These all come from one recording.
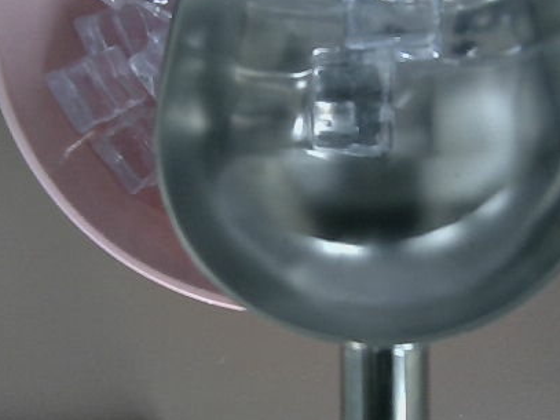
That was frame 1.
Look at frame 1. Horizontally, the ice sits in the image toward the left.
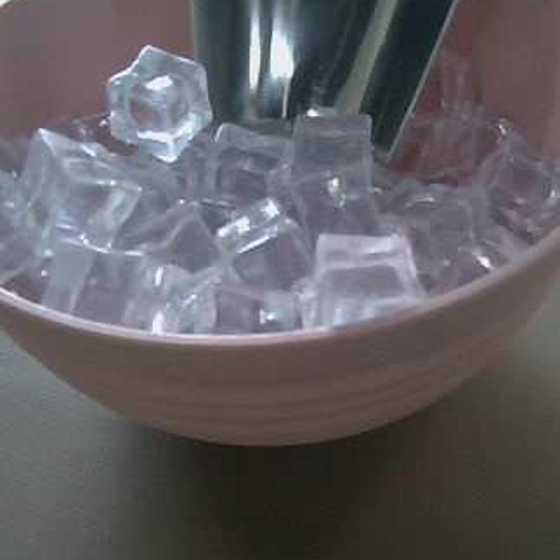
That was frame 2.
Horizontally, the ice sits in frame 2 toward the left.
